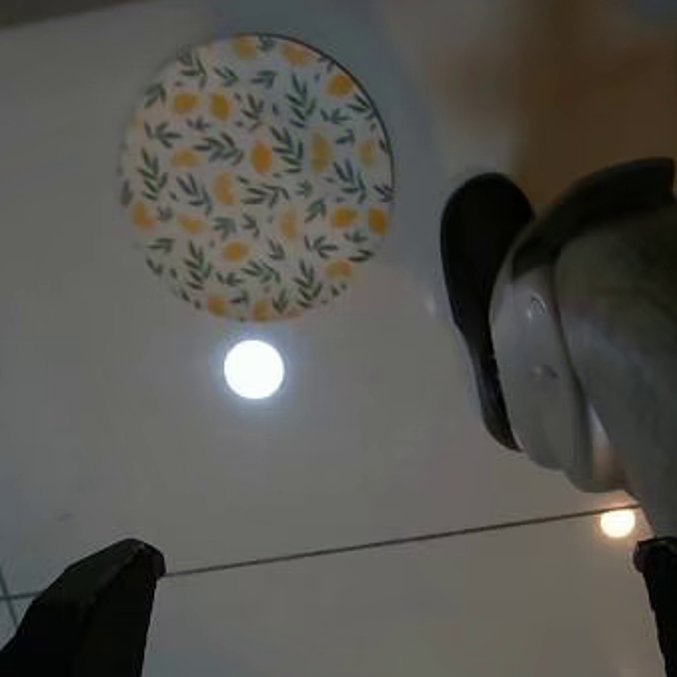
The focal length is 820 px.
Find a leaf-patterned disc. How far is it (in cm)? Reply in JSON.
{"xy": [259, 175], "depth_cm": 58.7}
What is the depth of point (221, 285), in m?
0.610
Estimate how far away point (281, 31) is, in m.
0.558
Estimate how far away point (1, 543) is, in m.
0.675
